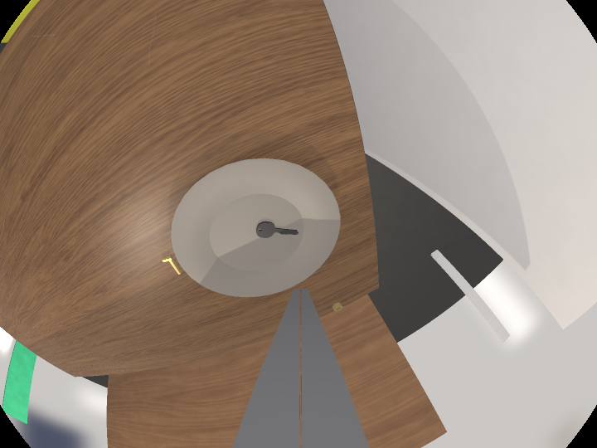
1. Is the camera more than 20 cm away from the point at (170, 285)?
Yes.
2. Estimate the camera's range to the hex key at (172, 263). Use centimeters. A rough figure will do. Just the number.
26
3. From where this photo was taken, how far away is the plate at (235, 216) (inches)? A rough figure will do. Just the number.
10
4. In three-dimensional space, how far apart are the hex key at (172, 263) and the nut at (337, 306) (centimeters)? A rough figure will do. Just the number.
34
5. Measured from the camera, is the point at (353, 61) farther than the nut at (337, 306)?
Yes.
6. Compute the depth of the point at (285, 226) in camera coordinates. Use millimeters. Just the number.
285
